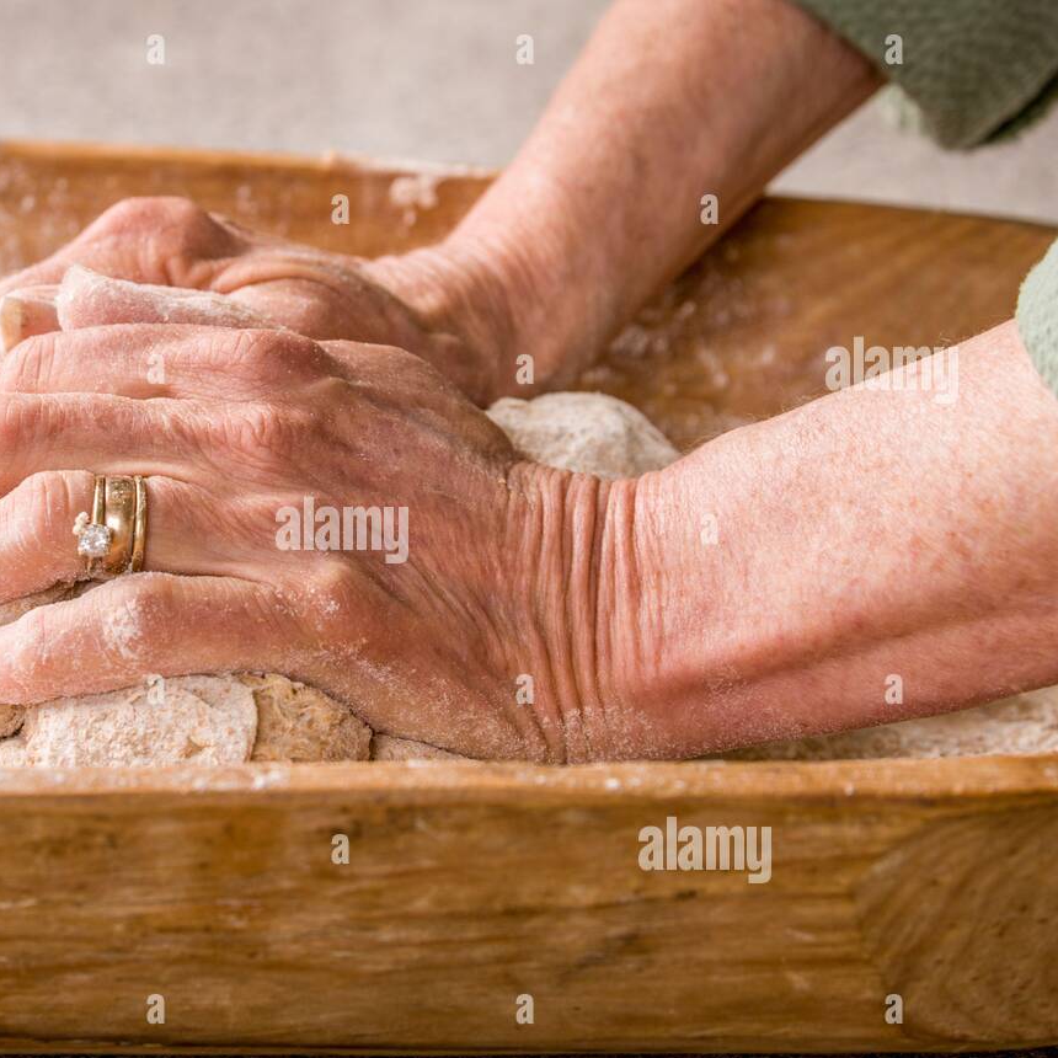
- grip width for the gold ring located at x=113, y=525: 2.1 cm
